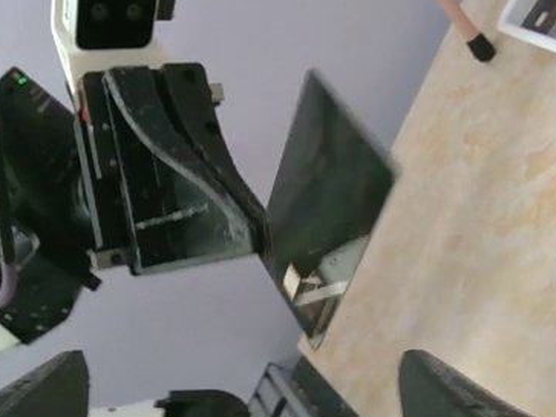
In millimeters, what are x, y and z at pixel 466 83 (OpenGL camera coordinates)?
(192, 126, -694)

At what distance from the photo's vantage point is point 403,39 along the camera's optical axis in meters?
0.868

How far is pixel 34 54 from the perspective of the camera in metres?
0.773

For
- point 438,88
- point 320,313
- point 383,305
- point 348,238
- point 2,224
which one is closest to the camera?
point 348,238

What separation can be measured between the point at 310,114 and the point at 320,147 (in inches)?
0.52

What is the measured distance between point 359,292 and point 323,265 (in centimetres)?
48.6

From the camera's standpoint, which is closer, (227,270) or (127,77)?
(127,77)

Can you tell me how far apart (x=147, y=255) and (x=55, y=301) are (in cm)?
13.8

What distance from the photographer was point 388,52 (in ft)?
2.837

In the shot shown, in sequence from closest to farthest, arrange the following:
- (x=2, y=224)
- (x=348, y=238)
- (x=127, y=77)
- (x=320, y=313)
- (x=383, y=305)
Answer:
(x=348, y=238), (x=320, y=313), (x=127, y=77), (x=2, y=224), (x=383, y=305)

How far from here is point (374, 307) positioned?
64.2cm

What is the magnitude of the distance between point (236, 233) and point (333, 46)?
62.6 cm

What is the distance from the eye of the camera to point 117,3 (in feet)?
1.082

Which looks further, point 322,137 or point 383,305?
point 383,305

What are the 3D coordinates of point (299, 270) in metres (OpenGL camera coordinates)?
(0.008, -0.023, -0.239)

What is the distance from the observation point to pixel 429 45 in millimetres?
875

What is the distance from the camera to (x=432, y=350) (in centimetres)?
50.6

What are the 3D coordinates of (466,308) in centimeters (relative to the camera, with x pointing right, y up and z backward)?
(14.0, -7.5, -49.1)

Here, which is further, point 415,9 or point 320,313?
point 415,9

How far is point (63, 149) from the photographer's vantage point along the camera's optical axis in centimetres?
38.4

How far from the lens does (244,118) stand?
0.831 metres

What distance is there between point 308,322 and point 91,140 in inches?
5.90

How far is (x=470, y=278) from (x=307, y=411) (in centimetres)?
25.3
